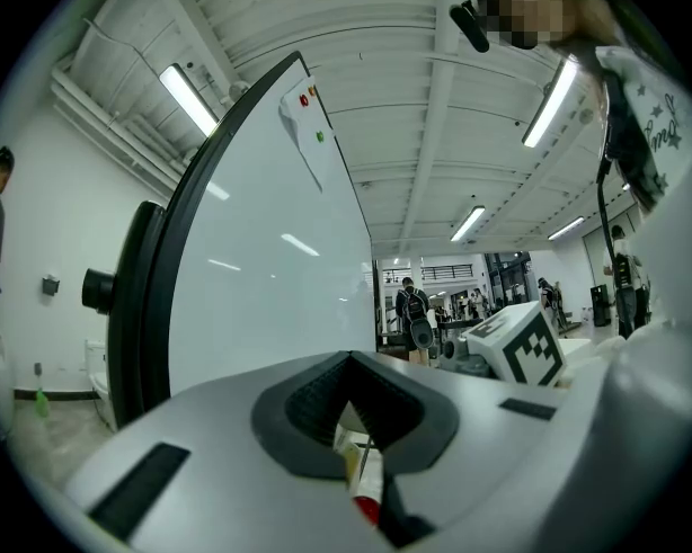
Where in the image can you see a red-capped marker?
(367,488)

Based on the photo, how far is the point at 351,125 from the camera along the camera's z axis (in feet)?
5.15

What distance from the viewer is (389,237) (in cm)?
411.0

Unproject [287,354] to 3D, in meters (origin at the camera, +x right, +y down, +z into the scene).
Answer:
(-0.080, 0.108, 0.217)

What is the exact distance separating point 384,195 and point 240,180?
3091 millimetres

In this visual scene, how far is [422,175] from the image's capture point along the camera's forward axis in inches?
86.99

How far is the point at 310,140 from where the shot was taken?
1.029 feet

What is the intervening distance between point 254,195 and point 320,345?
0.28m

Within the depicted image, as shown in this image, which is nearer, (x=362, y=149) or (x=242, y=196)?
(x=242, y=196)

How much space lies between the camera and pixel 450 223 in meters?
3.50

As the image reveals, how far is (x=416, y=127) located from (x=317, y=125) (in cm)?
203.7

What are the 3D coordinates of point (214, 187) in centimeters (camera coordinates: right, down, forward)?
(-11.8, -7.9, 12.0)

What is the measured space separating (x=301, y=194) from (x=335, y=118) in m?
2.01

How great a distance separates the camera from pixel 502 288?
3.94 metres

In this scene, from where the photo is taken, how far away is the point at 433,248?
3944 mm

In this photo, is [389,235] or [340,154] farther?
[389,235]

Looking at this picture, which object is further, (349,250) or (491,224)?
(491,224)

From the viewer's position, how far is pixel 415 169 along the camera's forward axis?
219.5cm
